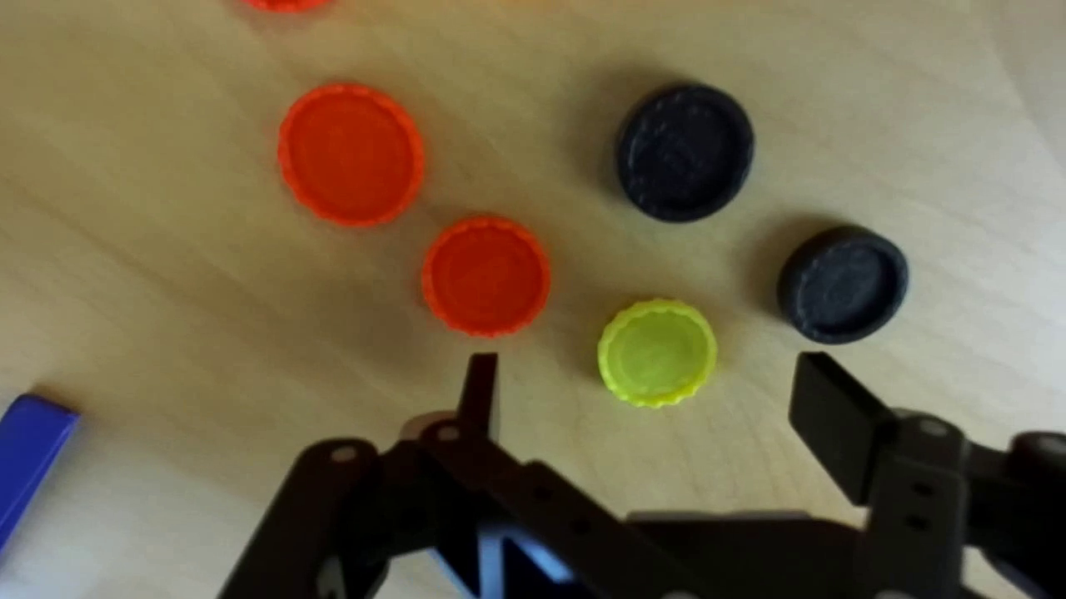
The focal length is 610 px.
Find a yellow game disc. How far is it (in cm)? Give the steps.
Location: (656, 342)
Edges: (599, 363), (715, 342)
Size in pixels = √((715 − 599)² + (363 − 342)²) = 118 px
Actual size ≈ 3.1 cm
Distance from the camera = focal length × actual size / size in pixels = 610 × 3.1 / 118 = 16.0 cm
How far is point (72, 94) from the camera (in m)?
0.135
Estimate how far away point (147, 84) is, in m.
0.134
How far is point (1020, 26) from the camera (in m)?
0.134
